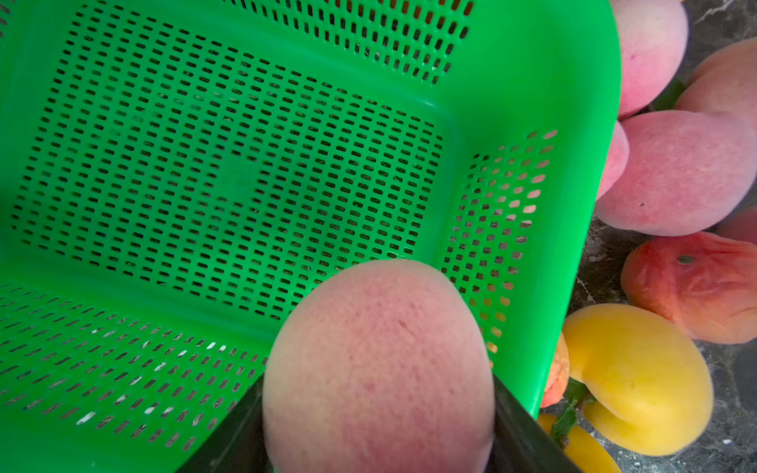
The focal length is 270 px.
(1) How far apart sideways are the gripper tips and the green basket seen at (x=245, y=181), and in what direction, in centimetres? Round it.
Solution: left 9 cm
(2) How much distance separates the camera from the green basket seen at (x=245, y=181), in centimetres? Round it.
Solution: around 19 cm
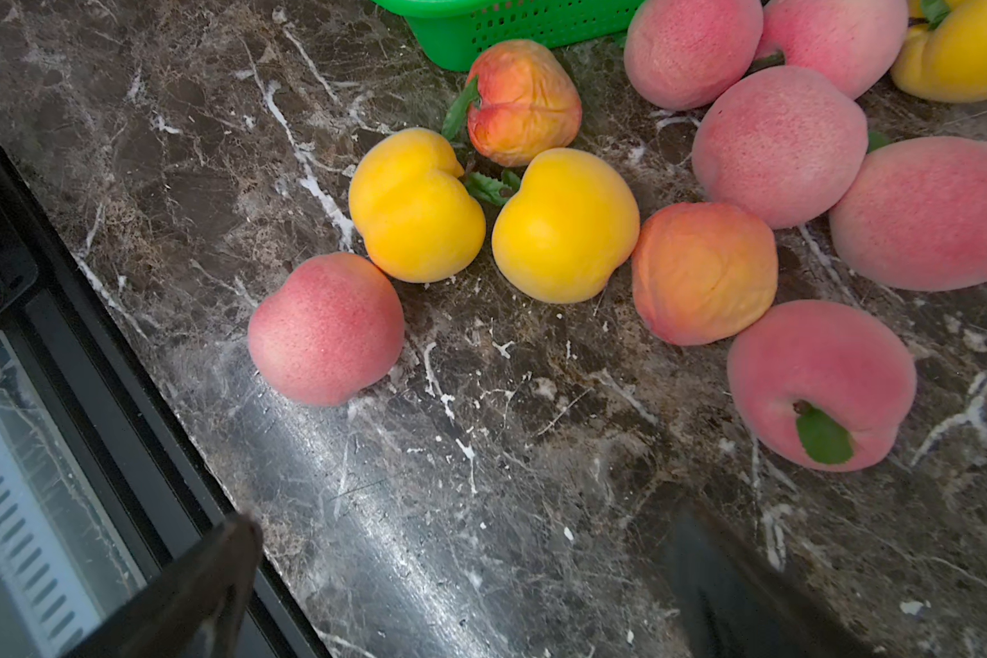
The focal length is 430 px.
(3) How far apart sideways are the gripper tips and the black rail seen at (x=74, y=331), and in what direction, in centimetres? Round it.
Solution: left 28 cm
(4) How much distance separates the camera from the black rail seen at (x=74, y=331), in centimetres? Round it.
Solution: around 31 cm
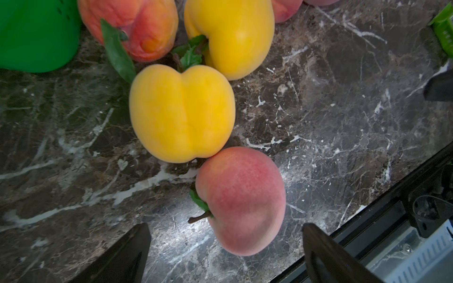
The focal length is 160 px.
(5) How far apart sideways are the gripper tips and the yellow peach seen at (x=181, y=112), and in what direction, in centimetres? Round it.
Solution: left 3 cm
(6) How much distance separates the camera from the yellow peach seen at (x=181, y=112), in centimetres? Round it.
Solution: around 10 cm
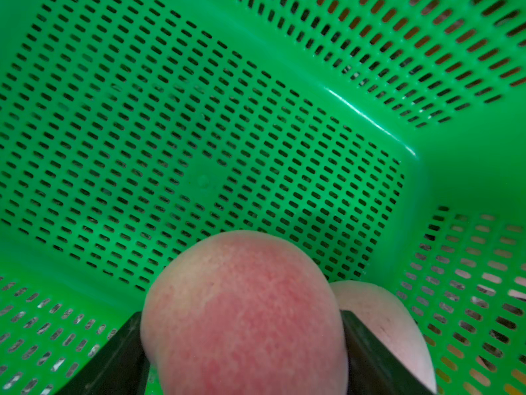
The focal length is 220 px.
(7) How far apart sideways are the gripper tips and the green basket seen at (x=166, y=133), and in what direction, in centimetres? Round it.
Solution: left 5 cm
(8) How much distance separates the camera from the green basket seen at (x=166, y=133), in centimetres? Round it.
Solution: around 15 cm
